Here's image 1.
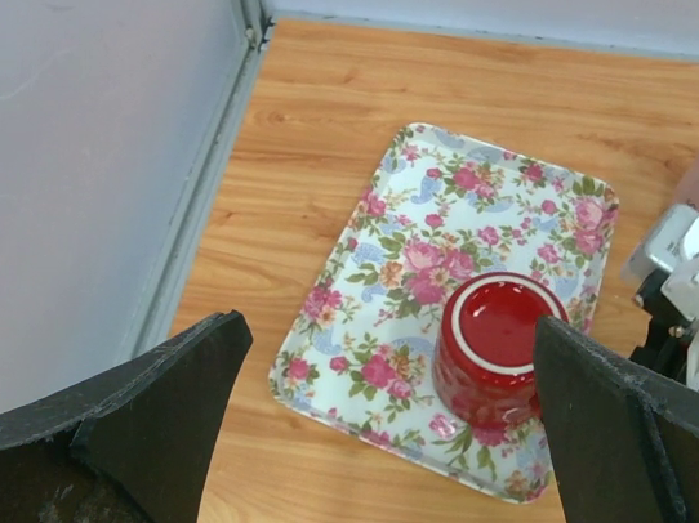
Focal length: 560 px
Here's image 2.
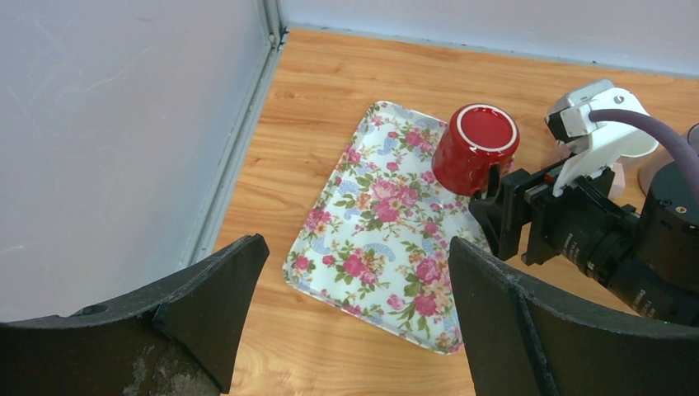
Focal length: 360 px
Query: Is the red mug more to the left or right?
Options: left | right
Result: right
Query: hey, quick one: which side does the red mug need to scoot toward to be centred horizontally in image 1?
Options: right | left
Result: left
